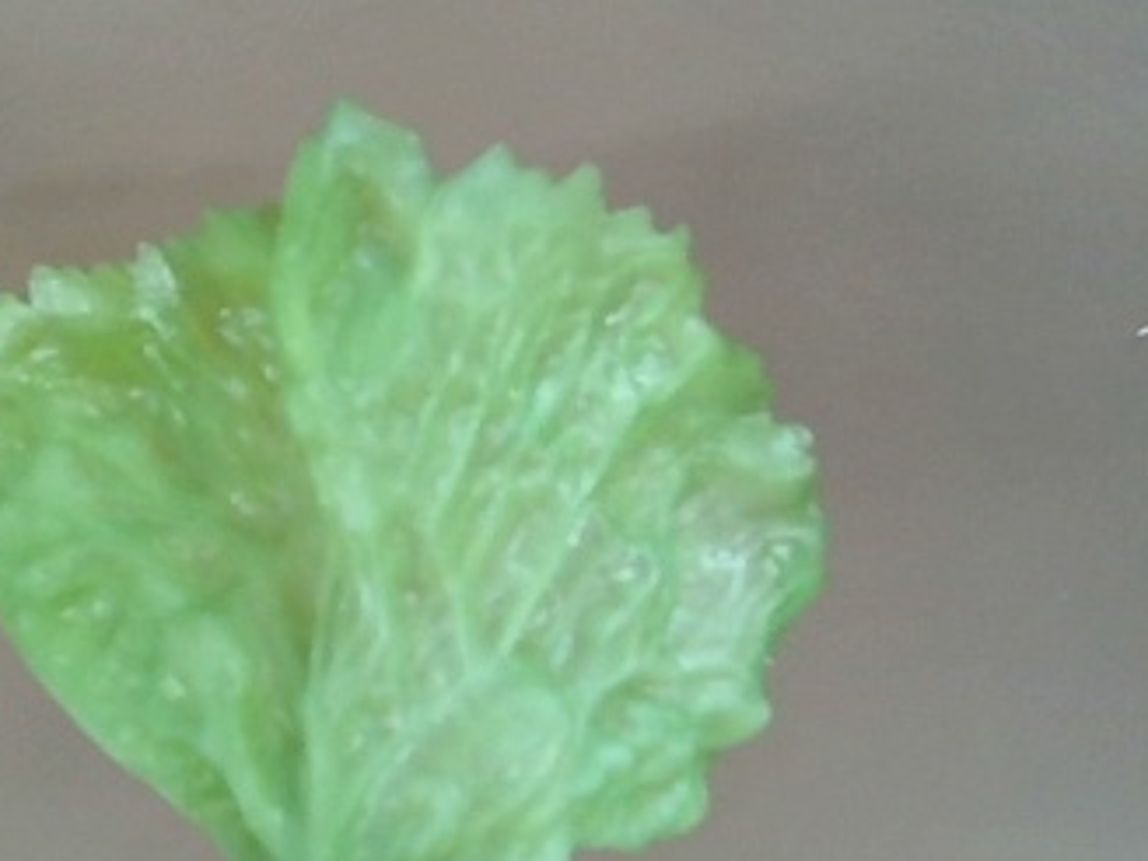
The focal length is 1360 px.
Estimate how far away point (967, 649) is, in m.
0.385
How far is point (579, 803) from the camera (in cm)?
15.2
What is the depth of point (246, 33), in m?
0.308
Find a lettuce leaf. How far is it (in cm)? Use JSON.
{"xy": [386, 509], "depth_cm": 14.4}
